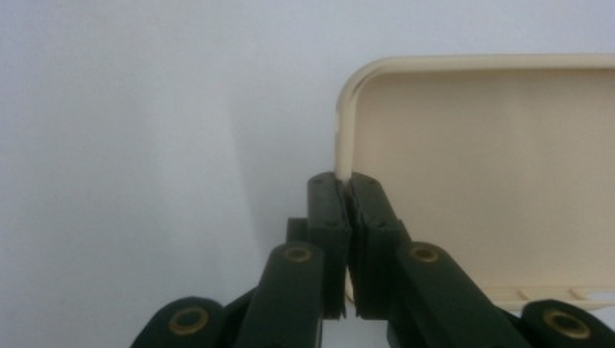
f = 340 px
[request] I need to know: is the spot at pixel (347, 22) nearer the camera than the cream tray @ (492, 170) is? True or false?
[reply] False
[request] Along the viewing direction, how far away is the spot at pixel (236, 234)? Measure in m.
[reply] I'd estimate 0.159 m.
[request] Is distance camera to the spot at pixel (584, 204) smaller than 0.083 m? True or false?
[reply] False
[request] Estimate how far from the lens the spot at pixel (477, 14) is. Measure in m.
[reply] Maybe 0.219 m.
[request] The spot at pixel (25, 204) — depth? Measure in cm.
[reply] The depth is 14.5 cm.
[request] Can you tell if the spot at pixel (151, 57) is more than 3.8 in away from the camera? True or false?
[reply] True
